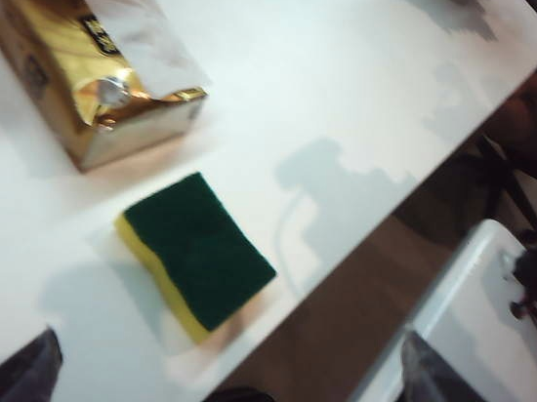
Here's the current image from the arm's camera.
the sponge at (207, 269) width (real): 6.9 centimetres.
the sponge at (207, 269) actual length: 9.9 centimetres.
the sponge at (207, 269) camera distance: 30.6 centimetres.
